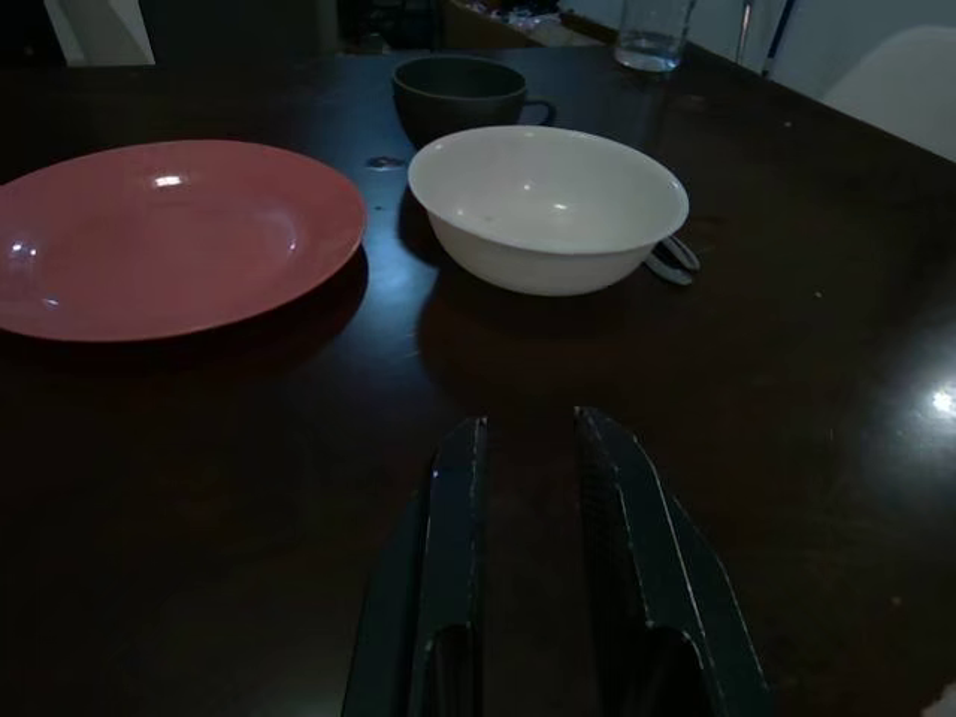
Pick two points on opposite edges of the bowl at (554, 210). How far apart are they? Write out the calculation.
True size ~ 14.4 cm
Opposite edges: (426, 210), (687, 210)
Size in pixels = 687 - 426 = 261 px
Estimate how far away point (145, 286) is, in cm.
32.7
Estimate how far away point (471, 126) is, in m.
0.40
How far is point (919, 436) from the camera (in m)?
0.27
